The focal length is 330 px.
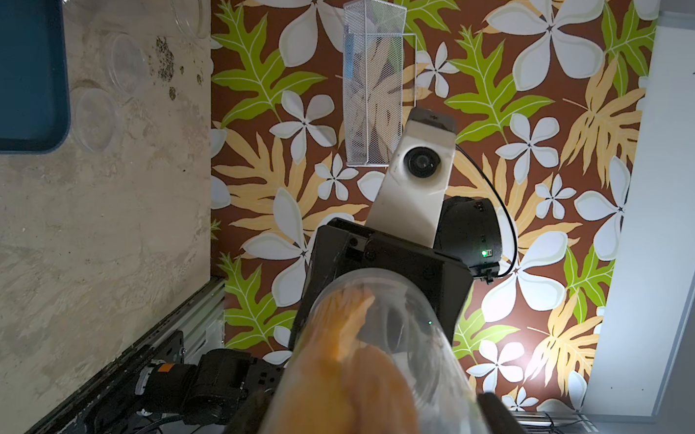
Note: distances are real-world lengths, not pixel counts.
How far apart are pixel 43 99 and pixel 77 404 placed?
30.2 cm

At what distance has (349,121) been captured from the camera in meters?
0.643

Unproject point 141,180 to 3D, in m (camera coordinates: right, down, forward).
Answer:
(-0.278, -0.046, 0.473)

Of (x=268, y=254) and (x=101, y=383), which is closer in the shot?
(x=101, y=383)

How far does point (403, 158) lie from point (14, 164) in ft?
1.091

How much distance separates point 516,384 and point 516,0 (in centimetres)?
84.8

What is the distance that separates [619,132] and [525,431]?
89.3 centimetres

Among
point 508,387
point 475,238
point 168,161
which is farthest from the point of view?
point 508,387

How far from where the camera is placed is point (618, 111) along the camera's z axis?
705 mm

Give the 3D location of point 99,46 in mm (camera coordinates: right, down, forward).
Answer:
(-268, -174, 387)

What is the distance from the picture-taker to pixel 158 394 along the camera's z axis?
473mm

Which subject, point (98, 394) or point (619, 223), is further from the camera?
point (619, 223)

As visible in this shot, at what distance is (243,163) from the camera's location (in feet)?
2.484

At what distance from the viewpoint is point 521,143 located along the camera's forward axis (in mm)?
718

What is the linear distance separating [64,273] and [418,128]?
0.385 metres

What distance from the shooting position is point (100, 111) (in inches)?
15.39

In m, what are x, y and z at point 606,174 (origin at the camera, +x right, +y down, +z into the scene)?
(0.605, -0.093, 0.722)

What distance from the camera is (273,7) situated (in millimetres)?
710

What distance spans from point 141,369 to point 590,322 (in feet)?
3.113

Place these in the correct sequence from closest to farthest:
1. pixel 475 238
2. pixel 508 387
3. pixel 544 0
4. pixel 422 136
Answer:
pixel 422 136
pixel 475 238
pixel 544 0
pixel 508 387

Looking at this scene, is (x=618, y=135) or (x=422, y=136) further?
(x=618, y=135)

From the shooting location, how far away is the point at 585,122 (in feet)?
2.326

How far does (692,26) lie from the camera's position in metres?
0.684
